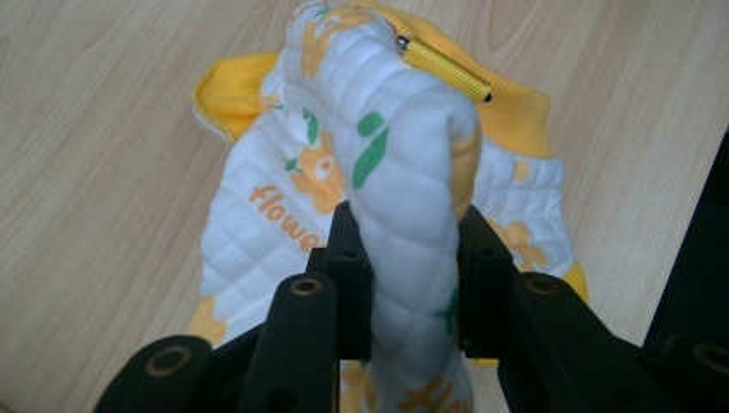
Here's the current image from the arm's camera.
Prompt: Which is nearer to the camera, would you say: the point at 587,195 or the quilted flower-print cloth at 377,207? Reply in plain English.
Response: It's the quilted flower-print cloth at 377,207.

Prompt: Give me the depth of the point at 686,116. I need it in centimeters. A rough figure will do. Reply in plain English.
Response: Looks like 20 centimetres.

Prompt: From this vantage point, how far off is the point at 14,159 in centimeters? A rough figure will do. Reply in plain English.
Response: Somewhere near 22 centimetres.

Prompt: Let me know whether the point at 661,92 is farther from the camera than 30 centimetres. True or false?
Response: False

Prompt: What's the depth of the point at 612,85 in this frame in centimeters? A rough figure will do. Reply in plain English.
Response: It's roughly 21 centimetres from the lens.

